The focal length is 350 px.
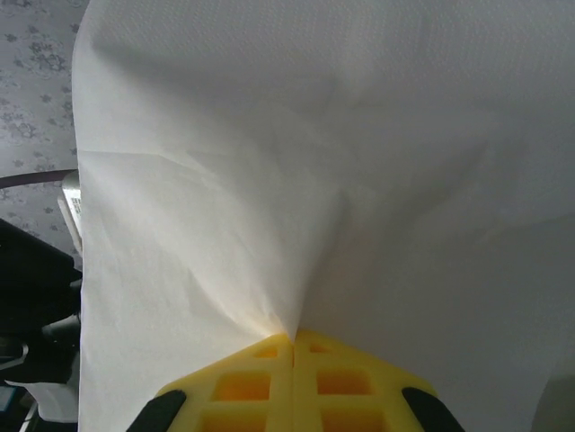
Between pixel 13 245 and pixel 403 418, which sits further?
pixel 13 245

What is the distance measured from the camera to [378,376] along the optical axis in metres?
0.067

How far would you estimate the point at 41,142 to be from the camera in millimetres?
474

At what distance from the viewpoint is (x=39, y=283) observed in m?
0.227

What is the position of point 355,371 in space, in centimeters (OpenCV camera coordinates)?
(1.3, 3.1, 7.1)

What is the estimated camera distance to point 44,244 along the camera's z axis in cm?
24.0

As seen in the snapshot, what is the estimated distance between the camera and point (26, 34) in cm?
41.3

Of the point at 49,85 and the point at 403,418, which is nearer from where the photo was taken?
the point at 403,418

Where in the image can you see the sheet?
(296,180)

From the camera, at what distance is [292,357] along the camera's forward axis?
0.248 ft

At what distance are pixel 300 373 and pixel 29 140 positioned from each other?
0.551 metres

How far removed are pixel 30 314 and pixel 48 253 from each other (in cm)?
4.1

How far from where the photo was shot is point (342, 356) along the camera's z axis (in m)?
0.075

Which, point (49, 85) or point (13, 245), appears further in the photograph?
point (49, 85)

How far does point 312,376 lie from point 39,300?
0.770 ft

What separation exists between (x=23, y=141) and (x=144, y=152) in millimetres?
476

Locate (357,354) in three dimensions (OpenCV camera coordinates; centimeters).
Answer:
(1.5, 3.0, 7.7)

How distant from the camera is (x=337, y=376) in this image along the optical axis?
71 mm
